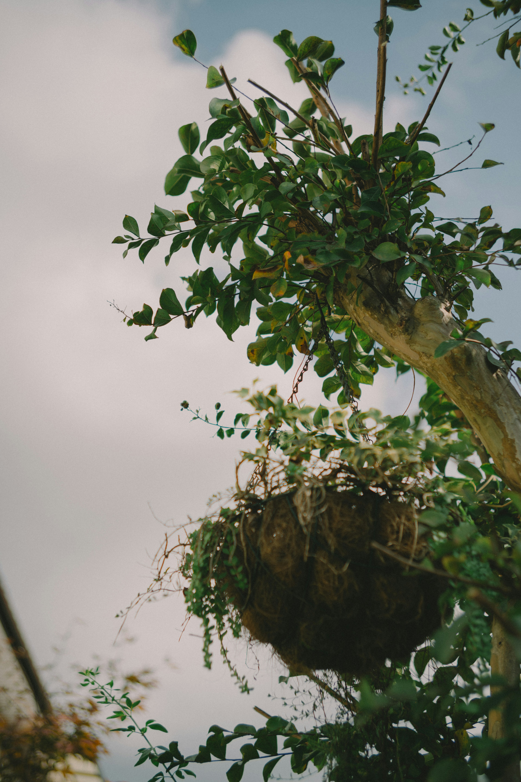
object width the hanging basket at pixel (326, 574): 15.3 inches
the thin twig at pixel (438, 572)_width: 0.2 inches
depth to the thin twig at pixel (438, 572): 25.7 inches
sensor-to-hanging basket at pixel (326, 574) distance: 34.1 inches
